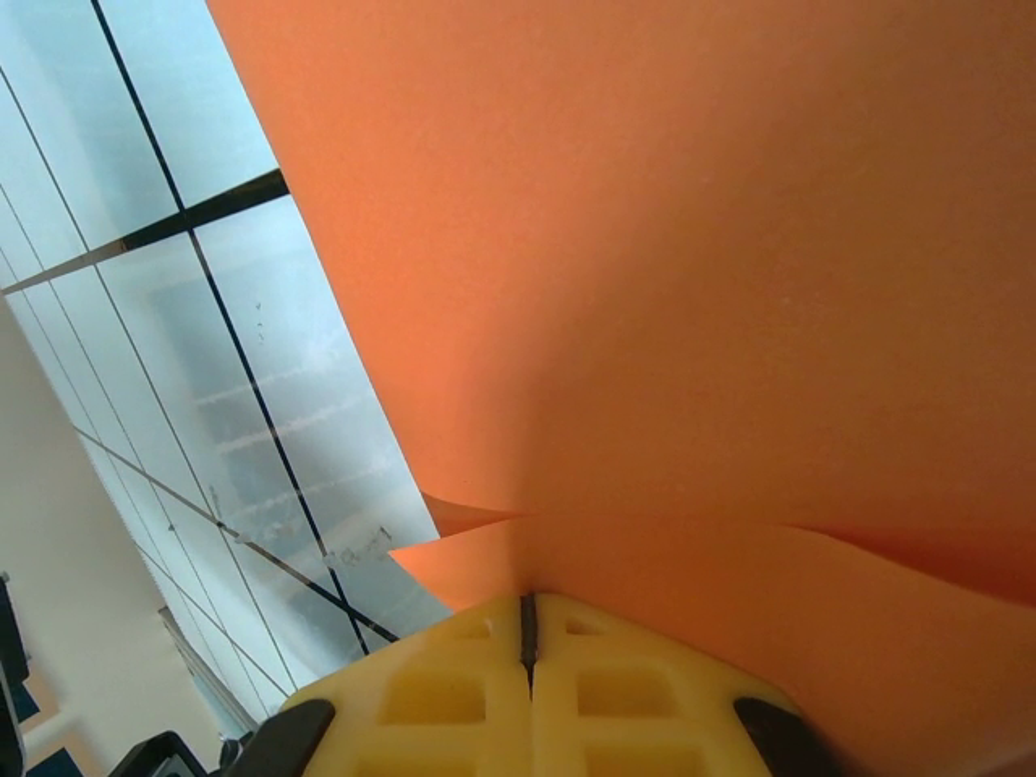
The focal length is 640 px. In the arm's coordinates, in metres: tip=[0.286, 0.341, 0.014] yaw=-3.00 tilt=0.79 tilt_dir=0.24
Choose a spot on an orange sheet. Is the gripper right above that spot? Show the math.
Orange sheet: at (674, 259)
Going straight down, the gripper lands at: (545, 619)
Offset right in the image ≈ 0.017 m
Offset up in the image ≈ 0.059 m
Image right, in the arm's axes = (cos(yaw), sin(yaw)) = (cos(-3.00), sin(-3.00)) = (-0.990, -0.141)
Image up, in the arm's axes = (-sin(yaw), cos(yaw)) = (0.141, -0.990)
Move = offset right × image right + offset up × image up = 0.017 × (-0.990, -0.141) + 0.059 × (0.141, -0.990) = (-0.009, -0.061) m
Goal = tip + move = (0.286, 0.341) + (-0.009, -0.061) = (0.277, 0.280) m
Length of the move = √((-0.009)² + (-0.061)²) = 0.062 m
Lined up (within 0.02 m)? 0.062 ≥ 0.02, so no
